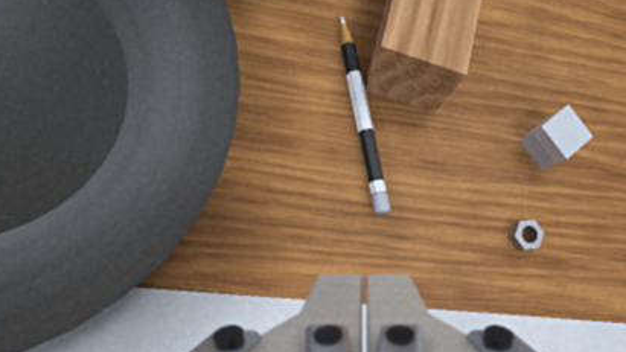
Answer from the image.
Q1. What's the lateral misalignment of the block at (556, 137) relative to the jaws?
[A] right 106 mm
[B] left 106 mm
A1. A

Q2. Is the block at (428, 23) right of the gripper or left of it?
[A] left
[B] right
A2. B

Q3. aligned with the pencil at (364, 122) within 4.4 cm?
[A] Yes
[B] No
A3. A

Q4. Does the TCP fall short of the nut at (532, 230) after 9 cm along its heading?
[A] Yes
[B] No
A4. A

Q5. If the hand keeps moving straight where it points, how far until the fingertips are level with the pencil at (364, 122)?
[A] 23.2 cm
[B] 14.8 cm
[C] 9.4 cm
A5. B

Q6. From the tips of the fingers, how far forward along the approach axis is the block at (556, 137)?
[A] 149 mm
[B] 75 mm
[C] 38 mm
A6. A

